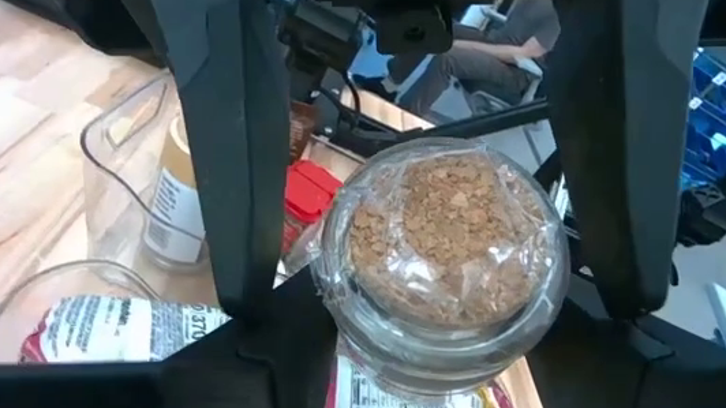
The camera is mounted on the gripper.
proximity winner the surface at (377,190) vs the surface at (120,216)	surface at (377,190)
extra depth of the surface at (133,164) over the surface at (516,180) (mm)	271
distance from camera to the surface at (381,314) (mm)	66
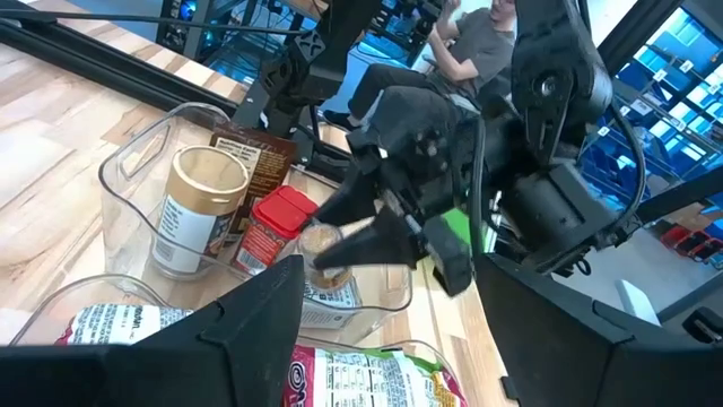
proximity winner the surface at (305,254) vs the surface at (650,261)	surface at (305,254)
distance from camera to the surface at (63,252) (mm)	303
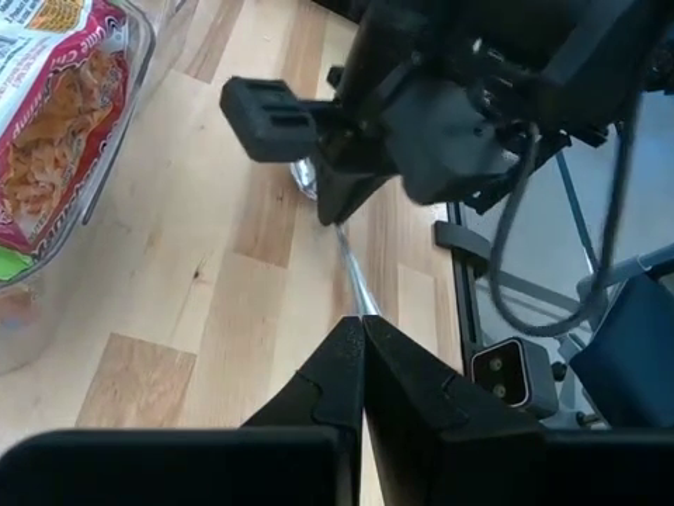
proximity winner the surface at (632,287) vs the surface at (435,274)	surface at (435,274)
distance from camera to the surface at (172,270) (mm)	271
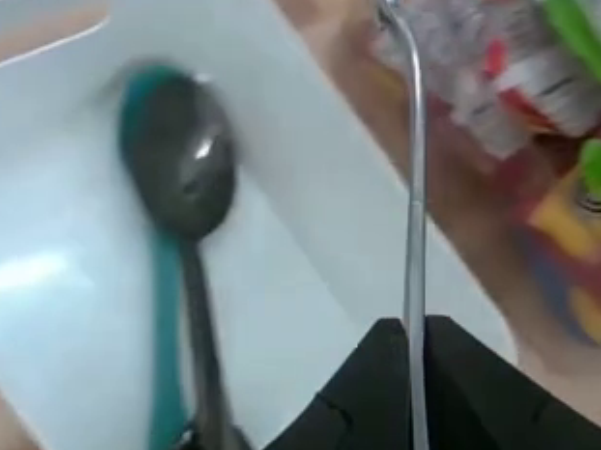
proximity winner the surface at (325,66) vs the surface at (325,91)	surface at (325,91)
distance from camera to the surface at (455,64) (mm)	309
